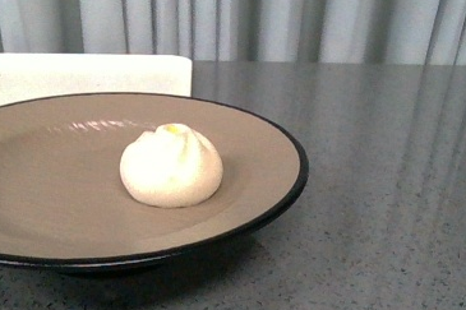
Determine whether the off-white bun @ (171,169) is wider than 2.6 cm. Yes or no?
yes
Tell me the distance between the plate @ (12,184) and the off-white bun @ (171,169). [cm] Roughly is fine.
My estimate is 10 cm.
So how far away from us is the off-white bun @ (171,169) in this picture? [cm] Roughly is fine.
27 cm or so.
